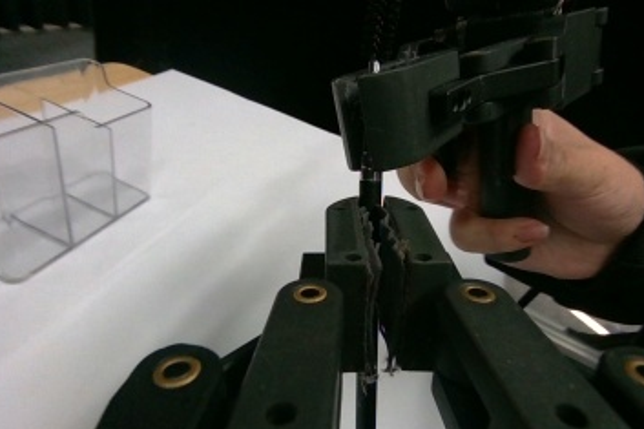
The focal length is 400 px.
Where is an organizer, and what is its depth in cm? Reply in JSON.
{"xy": [50, 130], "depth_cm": 22.6}
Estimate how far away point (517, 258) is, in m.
0.20
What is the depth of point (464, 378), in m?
0.07
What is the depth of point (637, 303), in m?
0.22
